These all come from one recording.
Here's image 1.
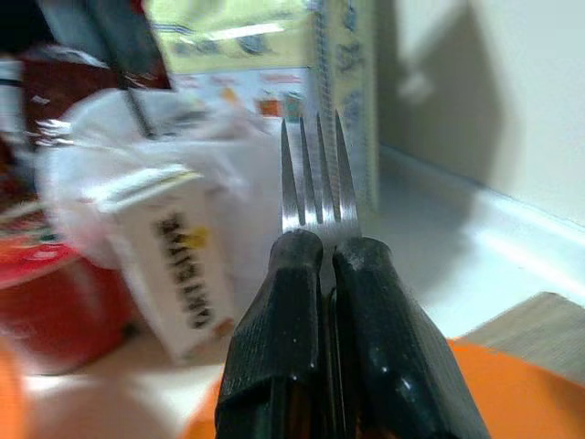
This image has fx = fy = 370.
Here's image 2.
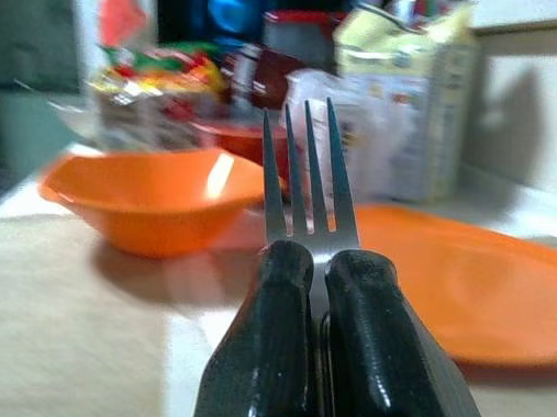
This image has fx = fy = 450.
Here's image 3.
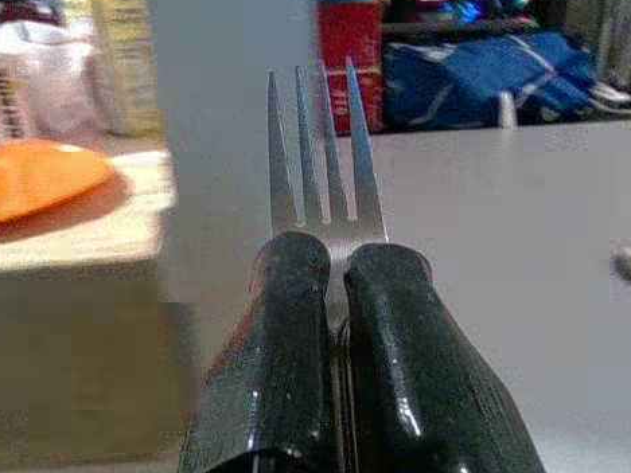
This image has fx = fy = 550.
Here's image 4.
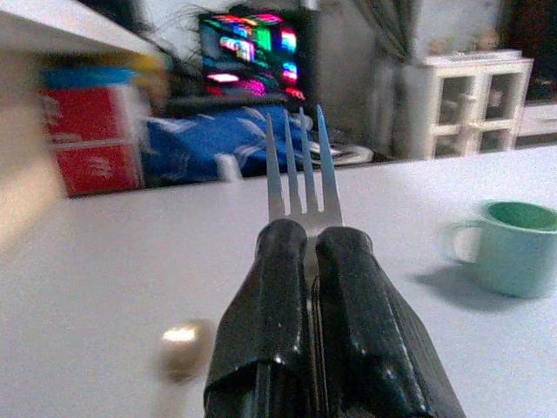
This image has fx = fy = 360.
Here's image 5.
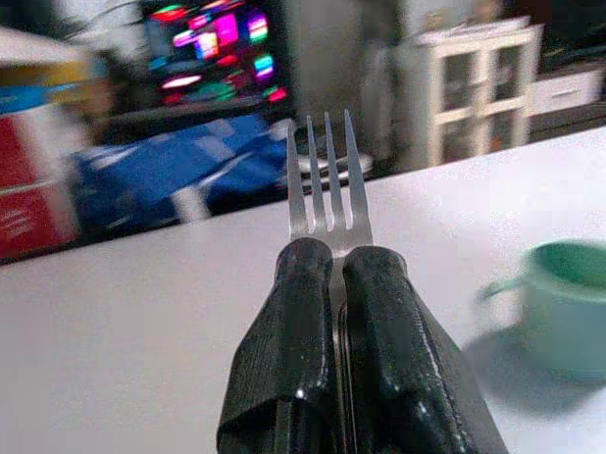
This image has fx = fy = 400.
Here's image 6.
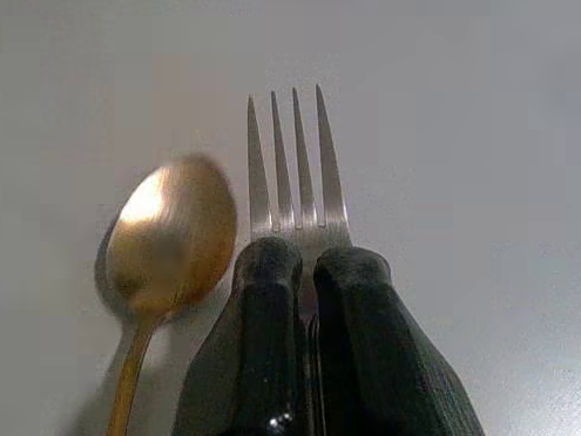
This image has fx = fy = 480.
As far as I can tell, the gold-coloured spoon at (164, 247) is 14.1 centimeters from the camera.
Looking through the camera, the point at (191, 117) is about 19.8 centimeters away.
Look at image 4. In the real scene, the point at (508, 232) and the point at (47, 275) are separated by 53.1 centimeters, point to point.
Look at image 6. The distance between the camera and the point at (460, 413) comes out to 6.2 centimeters.
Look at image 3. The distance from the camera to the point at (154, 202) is 42.9 centimeters.
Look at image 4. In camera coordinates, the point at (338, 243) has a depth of 8.5 centimeters.
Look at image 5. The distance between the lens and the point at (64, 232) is 63.9 centimeters.
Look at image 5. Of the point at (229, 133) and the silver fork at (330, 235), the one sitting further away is the point at (229, 133).
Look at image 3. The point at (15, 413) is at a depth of 38.5 centimeters.
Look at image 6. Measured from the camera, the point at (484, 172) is 18.1 centimeters away.
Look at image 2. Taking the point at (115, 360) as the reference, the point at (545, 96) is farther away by 25.8 centimeters.
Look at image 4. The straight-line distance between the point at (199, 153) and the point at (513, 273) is 57.6 centimeters.
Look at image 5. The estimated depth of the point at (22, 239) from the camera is 61.4 centimeters.
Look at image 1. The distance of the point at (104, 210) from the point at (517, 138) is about 25.8 centimeters.
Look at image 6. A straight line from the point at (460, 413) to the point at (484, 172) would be 13.5 centimeters long.
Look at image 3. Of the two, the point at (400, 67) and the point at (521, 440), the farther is the point at (400, 67).
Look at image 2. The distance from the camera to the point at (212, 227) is 33.5 centimeters.
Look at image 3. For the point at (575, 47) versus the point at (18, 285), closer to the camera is the point at (18, 285).
